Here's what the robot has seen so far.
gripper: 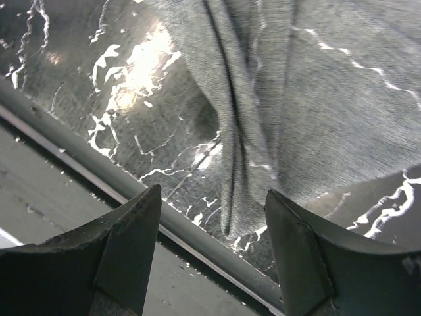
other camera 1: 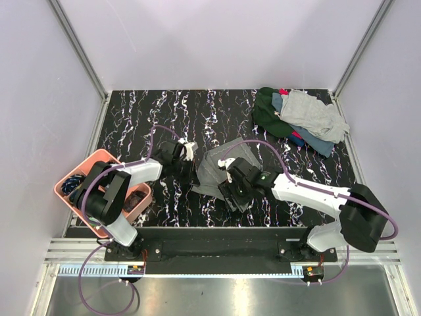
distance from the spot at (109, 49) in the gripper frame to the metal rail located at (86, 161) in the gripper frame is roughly 0.10 meters
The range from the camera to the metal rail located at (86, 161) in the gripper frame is 0.23 meters.
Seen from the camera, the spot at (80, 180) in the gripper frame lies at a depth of 0.24 meters.
